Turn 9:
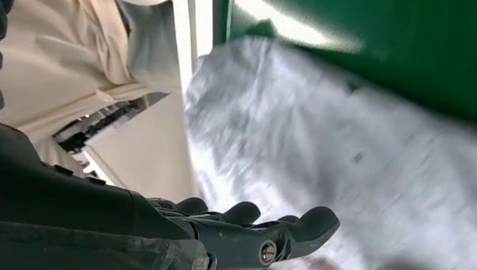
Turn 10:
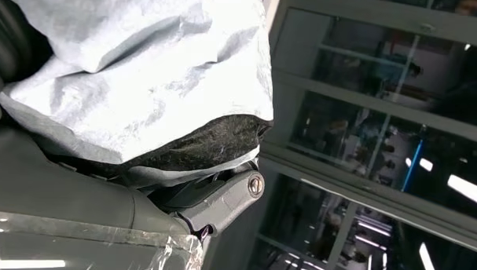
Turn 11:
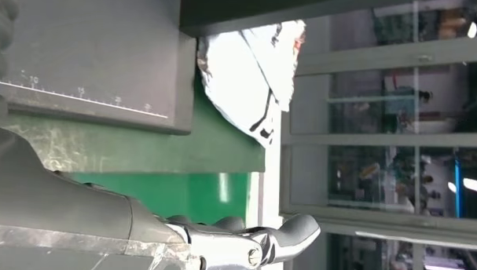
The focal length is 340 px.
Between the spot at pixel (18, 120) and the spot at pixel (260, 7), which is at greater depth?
the spot at pixel (260, 7)

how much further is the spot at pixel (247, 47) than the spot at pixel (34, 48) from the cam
29 centimetres

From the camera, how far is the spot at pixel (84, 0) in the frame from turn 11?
35 centimetres

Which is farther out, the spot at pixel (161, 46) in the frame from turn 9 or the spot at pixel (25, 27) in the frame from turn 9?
the spot at pixel (161, 46) in the frame from turn 9

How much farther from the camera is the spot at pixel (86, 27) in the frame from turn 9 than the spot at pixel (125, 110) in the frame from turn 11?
41 centimetres

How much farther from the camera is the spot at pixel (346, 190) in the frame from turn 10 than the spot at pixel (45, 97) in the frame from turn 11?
187 centimetres

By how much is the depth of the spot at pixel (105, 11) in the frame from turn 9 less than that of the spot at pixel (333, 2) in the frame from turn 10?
153 centimetres

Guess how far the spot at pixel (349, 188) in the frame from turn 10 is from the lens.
220 centimetres

